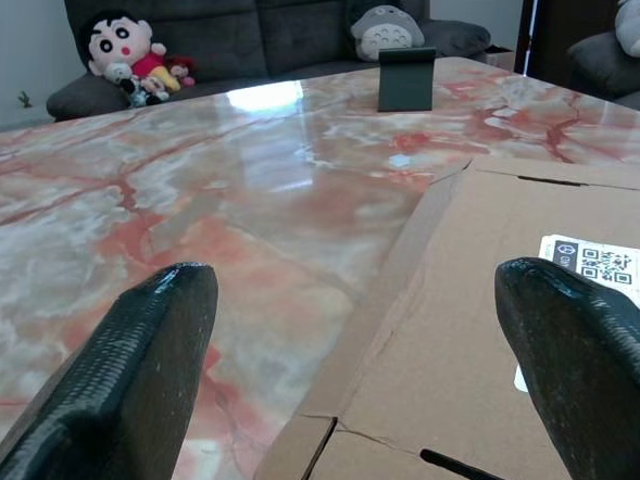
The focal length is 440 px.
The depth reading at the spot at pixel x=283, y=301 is 25.8 cm.
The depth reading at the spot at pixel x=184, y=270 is 8.9 cm.
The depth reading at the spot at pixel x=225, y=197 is 38.4 cm.
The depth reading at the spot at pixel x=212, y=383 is 21.3 cm.
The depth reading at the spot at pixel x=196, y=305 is 8.9 cm.
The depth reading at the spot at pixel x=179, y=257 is 30.9 cm.
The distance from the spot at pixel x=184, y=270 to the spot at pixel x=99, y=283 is 23.9 cm.
